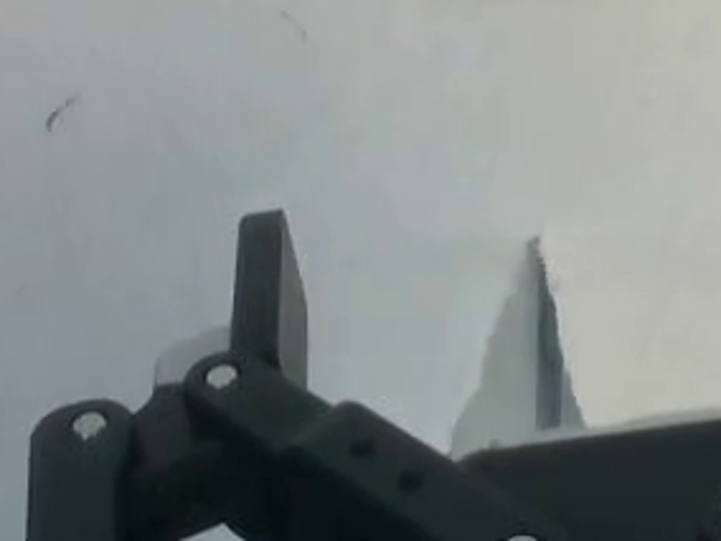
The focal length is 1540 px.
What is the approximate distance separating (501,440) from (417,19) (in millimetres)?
164

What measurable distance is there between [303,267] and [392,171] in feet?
0.152

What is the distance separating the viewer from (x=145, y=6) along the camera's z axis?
0.464m

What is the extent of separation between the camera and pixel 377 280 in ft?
1.700

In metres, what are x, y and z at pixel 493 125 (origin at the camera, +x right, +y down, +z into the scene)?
(0.041, -0.045, 0.486)

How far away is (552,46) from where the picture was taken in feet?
1.549

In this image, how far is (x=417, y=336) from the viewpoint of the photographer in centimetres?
53.0

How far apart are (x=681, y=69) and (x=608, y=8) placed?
0.031 meters

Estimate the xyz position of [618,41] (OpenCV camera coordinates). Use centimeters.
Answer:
(7.7, -6.8, 47.2)

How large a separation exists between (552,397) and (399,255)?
81mm

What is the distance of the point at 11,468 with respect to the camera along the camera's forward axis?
565mm

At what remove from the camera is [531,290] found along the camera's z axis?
1.707ft

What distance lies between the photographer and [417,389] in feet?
1.783

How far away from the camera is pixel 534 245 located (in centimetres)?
51.1

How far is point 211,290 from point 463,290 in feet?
0.277

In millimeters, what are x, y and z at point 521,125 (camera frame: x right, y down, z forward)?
(50, -45, 486)

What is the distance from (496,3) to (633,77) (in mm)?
49

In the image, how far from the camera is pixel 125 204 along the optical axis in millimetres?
502
